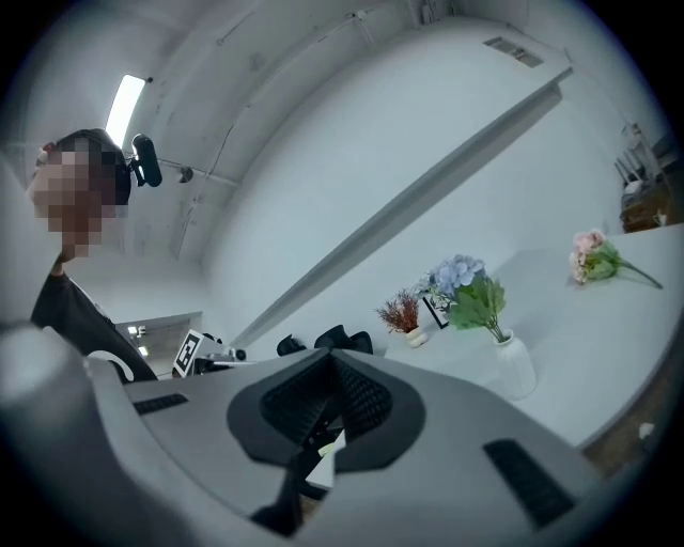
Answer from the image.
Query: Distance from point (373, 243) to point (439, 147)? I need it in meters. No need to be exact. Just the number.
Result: 0.77
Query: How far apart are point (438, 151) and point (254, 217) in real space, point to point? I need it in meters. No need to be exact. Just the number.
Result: 1.66
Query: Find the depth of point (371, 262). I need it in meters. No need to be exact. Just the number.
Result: 1.13
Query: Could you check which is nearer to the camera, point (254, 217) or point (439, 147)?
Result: point (439, 147)
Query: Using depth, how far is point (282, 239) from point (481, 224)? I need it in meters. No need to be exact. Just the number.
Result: 1.46
